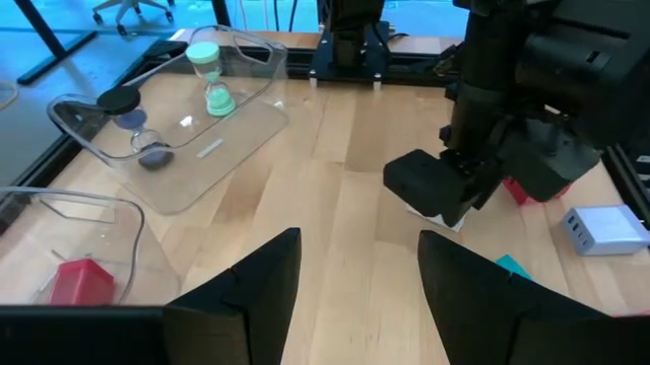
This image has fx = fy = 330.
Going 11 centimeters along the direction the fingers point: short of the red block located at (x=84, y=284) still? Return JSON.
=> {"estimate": true}
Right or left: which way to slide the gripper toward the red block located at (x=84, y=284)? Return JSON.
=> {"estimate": "left"}
